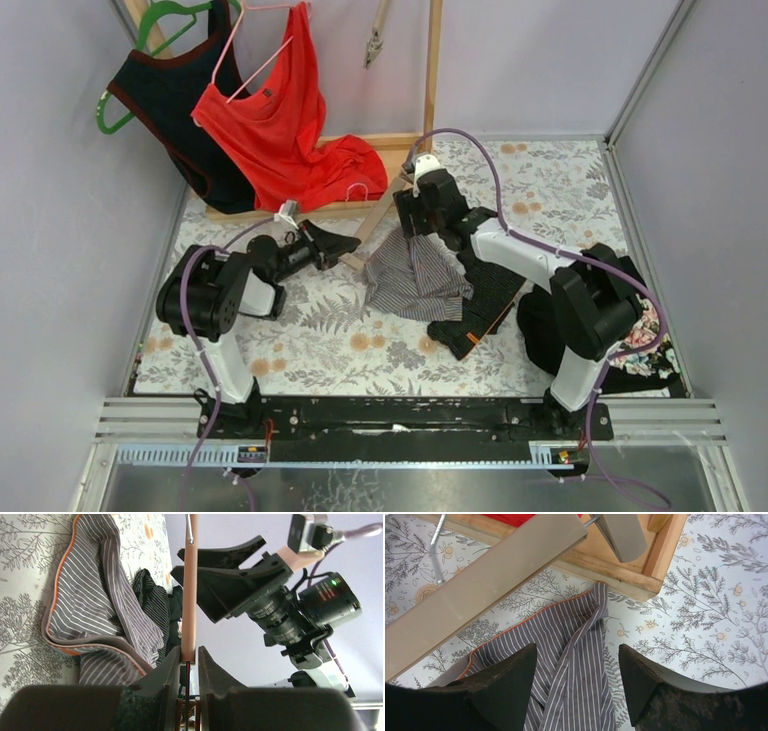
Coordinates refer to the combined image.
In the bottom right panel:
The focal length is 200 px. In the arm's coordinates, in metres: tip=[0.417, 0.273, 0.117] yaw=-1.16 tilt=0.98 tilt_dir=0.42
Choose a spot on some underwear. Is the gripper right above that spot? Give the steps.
Underwear: at (574, 637)
Spot straight below the gripper: (579, 647)
Offset right in the picture ≈ -0.005 m
Offset up in the picture ≈ 0.012 m
Picture right, in the arm's axes = (cos(yaw), sin(yaw)) = (cos(-1.16), sin(-1.16)) = (0.399, -0.917)
Picture up, in the arm's axes = (-sin(yaw), cos(yaw)) = (0.917, 0.399)
Move = offset right · picture right + offset up · picture up = -0.005 · (0.399, -0.917) + 0.012 · (0.917, 0.399) = (0.009, 0.009) m
Target = tip + move = (0.417, 0.273) + (0.009, 0.009) = (0.426, 0.282) m
Distance to move = √(0.009² + 0.009²) = 0.013 m
Lined up (within 0.02 m)? 0.013 < 0.02, so yes
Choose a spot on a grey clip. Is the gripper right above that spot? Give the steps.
Grey clip: at (622, 534)
Spot straight below the gripper: (579, 647)
Offset right in the picture ≈ 0.029 m
Offset up in the picture ≈ 0.070 m
Picture right, in the arm's axes = (cos(yaw), sin(yaw)) = (cos(-1.16), sin(-1.16)) = (0.399, -0.917)
Picture up, in the arm's axes = (-sin(yaw), cos(yaw)) = (0.917, 0.399)
Move = offset right · picture right + offset up · picture up = 0.029 · (0.399, -0.917) + 0.070 · (0.917, 0.399) = (0.076, 0.001) m
Target = tip + move = (0.417, 0.273) + (0.076, 0.001) = (0.493, 0.274) m
Distance to move = √(0.076² + 0.001²) = 0.076 m
Lined up (within 0.02 m)? 0.076 ≥ 0.02, so no
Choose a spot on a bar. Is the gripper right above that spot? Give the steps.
Bar: at (475, 582)
Spot straight below the gripper: (579, 647)
Offset right in the picture ≈ -0.062 m
Offset up in the picture ≈ 0.041 m
Picture right, in the arm's axes = (cos(yaw), sin(yaw)) = (cos(-1.16), sin(-1.16)) = (0.399, -0.917)
Picture up, in the arm's axes = (-sin(yaw), cos(yaw)) = (0.917, 0.399)
Move = offset right · picture right + offset up · picture up = -0.062 · (0.399, -0.917) + 0.041 · (0.917, 0.399) = (0.013, 0.073) m
Target = tip + move = (0.417, 0.273) + (0.013, 0.073) = (0.430, 0.346) m
Distance to move = √(0.013² + 0.073²) = 0.074 m
Lined up (within 0.02 m)? 0.074 ≥ 0.02, so no
